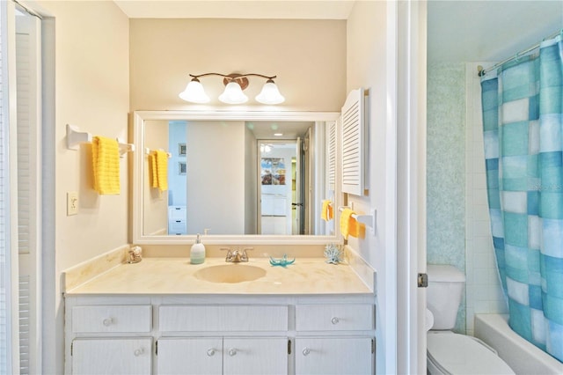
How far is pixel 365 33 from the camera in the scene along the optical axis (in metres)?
1.41

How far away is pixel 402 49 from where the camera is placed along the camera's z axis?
3.28ft

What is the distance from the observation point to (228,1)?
1.62 metres

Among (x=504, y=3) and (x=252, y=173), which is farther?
(x=252, y=173)

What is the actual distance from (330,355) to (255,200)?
3.37 feet

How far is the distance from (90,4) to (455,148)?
2.36m

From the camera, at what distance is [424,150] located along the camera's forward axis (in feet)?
3.30

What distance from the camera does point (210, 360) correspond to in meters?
1.22

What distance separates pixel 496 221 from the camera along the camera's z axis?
1684 mm

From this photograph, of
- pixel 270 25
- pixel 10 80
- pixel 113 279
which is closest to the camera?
pixel 10 80

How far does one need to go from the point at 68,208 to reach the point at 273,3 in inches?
64.4

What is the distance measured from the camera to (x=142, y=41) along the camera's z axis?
5.82 ft

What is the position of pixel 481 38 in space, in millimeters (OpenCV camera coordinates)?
(1152, -858, 1495)

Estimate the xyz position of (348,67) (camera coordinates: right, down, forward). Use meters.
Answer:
(0.45, -0.81, 1.74)

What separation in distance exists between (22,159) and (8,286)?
0.53 m

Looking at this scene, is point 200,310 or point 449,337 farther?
point 449,337

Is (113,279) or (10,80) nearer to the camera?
(10,80)

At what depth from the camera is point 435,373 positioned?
134cm

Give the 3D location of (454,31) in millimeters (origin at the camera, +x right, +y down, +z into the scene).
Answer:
(954, -861, 1433)

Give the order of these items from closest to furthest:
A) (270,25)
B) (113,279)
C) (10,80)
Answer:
1. (10,80)
2. (113,279)
3. (270,25)

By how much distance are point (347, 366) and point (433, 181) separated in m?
1.26

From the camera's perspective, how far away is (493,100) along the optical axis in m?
1.68

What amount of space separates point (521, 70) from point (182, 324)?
7.57 feet
